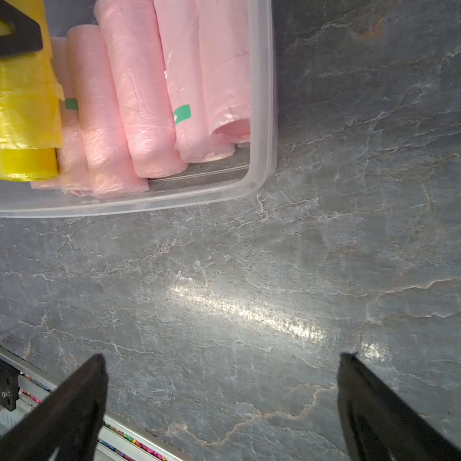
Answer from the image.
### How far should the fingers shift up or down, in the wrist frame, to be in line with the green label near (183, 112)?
7.1 cm up.

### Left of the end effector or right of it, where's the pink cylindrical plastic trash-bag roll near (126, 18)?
Left.

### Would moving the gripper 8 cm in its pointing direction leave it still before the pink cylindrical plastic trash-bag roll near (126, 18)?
Yes.

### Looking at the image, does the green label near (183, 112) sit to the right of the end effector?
No.

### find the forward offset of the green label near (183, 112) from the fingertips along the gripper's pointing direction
15.0 cm.

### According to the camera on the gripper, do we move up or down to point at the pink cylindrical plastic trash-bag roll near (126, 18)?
Up.

